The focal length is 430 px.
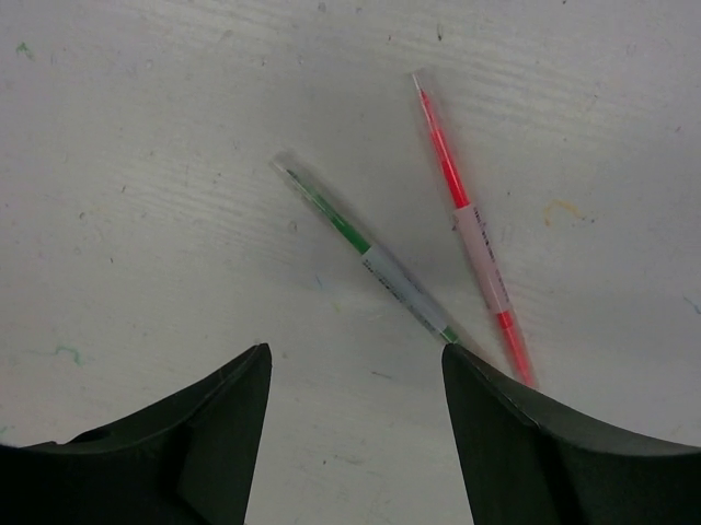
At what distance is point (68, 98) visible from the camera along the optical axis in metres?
0.178

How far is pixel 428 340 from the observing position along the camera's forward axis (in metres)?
0.198

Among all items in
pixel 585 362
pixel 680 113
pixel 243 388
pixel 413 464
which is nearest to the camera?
pixel 243 388

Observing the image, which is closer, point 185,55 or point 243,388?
point 243,388

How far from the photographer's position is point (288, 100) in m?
0.168

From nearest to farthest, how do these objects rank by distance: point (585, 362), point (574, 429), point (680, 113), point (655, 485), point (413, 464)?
point (655, 485), point (574, 429), point (680, 113), point (585, 362), point (413, 464)

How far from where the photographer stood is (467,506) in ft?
0.765

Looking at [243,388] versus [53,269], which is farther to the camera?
[53,269]

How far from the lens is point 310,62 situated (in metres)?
0.162

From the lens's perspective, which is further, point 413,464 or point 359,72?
point 413,464

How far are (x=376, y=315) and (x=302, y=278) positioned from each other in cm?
3.7

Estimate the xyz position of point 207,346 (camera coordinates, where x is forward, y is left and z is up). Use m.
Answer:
(0.215, 0.076, -0.038)

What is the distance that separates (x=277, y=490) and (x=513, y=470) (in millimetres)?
203

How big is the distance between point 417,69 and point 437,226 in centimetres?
6.1

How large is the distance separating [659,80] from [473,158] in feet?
0.223

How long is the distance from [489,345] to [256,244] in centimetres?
11.4

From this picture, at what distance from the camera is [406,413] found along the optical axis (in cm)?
21.5

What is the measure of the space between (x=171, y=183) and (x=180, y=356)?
0.089m

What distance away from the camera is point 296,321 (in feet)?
0.668

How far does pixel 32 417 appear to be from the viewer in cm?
25.0

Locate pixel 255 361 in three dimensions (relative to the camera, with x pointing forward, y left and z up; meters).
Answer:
(0.124, 0.030, -0.026)

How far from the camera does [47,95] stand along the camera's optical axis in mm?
179

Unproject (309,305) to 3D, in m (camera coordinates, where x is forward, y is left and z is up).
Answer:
(0.200, 0.023, -0.017)
